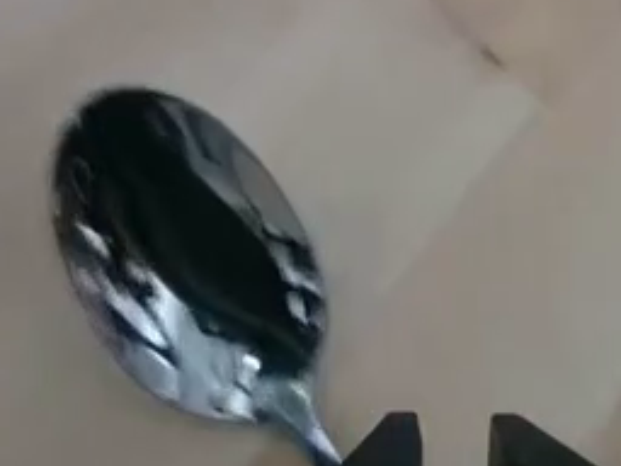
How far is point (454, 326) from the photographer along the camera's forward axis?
13.8 cm

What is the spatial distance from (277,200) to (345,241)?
0.053 feet

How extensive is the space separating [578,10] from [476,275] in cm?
5.6

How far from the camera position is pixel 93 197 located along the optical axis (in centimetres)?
11.6

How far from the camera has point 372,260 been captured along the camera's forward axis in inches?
5.40

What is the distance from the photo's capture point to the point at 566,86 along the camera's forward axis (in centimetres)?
14.9

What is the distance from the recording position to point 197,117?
0.123m

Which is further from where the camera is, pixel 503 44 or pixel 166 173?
pixel 503 44

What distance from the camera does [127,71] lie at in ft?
0.439

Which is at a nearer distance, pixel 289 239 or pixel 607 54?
pixel 289 239

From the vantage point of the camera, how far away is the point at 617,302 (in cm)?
14.5

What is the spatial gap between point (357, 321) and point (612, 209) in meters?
0.055

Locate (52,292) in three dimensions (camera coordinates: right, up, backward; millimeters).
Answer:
(-40, -10, -127)

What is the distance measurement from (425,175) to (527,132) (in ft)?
0.073

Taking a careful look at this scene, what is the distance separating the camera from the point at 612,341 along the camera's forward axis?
14.4 centimetres

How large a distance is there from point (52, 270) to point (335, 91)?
5.6 cm

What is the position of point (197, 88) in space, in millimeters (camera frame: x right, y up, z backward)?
(-18, 24, -136)

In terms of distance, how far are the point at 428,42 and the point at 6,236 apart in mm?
79

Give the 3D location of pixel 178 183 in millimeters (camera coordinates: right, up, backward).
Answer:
(-19, 7, -118)

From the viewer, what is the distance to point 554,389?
0.140 meters
